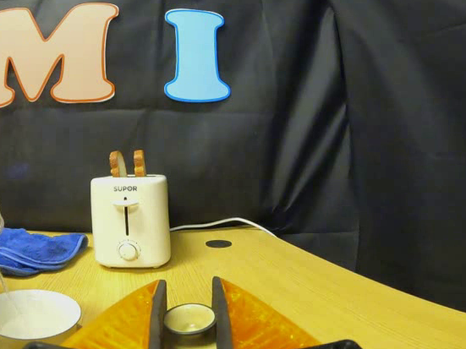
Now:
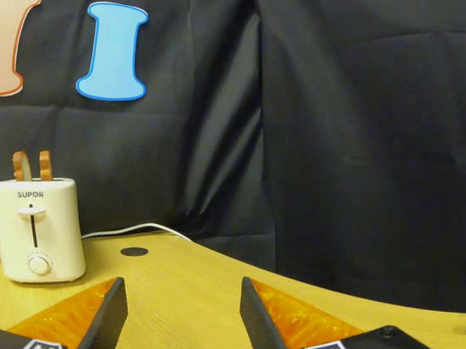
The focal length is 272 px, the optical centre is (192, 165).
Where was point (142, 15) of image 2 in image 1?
[218, 19]
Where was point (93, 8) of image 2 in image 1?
[170, 16]
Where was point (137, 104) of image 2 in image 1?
[223, 104]
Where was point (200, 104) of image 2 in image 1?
[285, 102]
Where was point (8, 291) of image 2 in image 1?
[96, 274]
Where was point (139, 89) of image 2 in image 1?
[224, 91]
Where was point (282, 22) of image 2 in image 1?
[355, 15]
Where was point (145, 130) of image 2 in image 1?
[234, 129]
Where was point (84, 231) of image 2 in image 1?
[174, 224]
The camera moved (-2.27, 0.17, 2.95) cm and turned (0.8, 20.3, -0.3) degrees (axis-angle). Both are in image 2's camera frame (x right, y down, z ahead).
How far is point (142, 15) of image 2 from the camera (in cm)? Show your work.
In image 1: (218, 19)
Lens distortion: too large to triangulate
Estimated depth ≈ 65.6 cm
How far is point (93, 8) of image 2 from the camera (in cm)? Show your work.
In image 1: (170, 16)
Lens distortion: too large to triangulate
Estimated depth ≈ 57.7 cm
